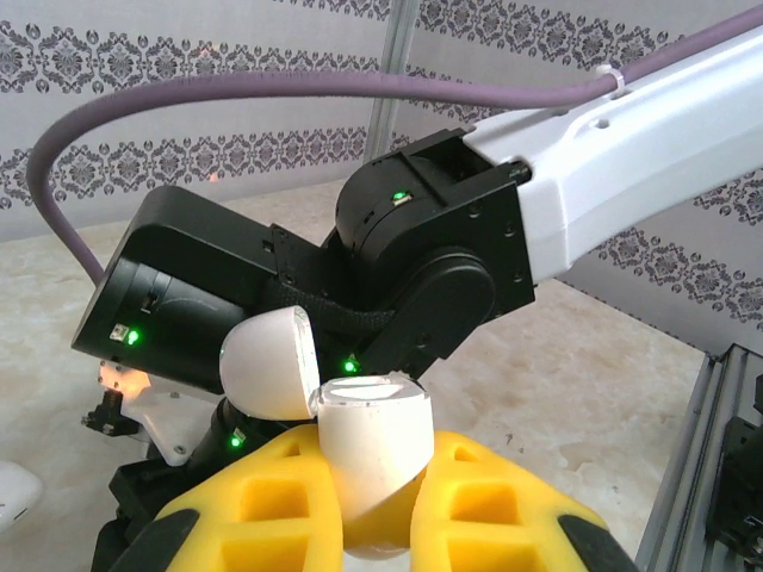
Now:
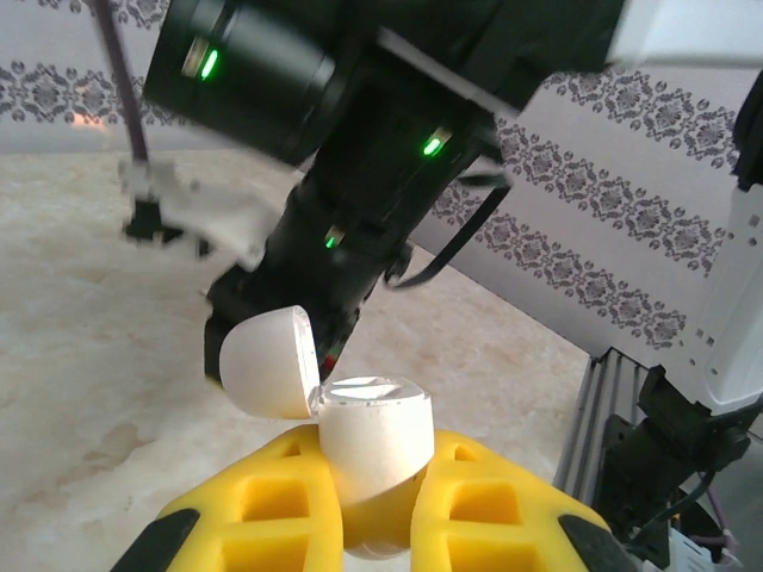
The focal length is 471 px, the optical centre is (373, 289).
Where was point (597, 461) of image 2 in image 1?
[715, 468]
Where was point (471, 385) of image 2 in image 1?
[565, 391]
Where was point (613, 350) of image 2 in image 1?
[736, 347]
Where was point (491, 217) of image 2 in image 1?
hidden
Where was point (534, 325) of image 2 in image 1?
[637, 326]
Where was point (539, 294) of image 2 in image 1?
[642, 293]
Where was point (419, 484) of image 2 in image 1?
moved
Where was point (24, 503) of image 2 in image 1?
hidden
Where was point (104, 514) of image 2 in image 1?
hidden
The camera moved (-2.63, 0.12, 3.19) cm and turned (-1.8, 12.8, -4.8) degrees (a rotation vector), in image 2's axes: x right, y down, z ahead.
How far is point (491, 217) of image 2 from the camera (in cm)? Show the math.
Same point in image 1: hidden, so can't triangulate
Estimated depth ≈ 81.4 cm
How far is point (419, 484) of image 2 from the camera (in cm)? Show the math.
Same point in image 1: it moved, so can't triangulate
Estimated depth ≈ 7.5 cm
